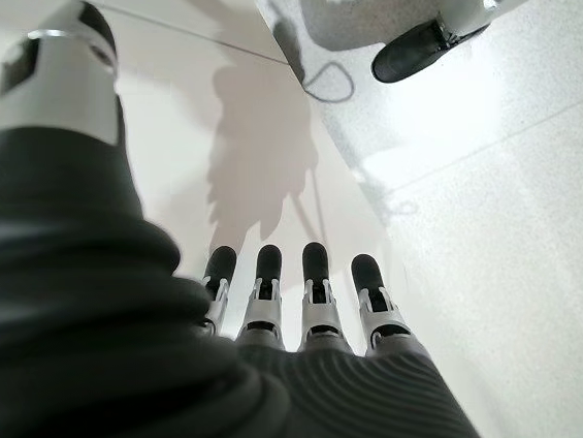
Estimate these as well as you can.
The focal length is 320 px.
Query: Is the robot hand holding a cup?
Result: No, it isn't.
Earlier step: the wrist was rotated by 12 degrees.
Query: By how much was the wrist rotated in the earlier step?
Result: 12 degrees
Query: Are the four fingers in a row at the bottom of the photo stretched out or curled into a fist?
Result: The four fingers are stretched out.
Query: From where this photo was taken, how far away is the point at (553, 238) in centimeters? Answer in JSON.
Result: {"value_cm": 55.8}
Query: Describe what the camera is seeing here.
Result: A black and silver robot hand reaches over a smooth, pale surface, with its shadow falling in front of it. Speckled, light grey flooring is visible to the right, and part of another black-tipped robot finger shows near the top right.
Query: From the camera, how far is the pale floor at (508, 220) in centimeters? Answer in JSON.
Result: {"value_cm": 56.2}
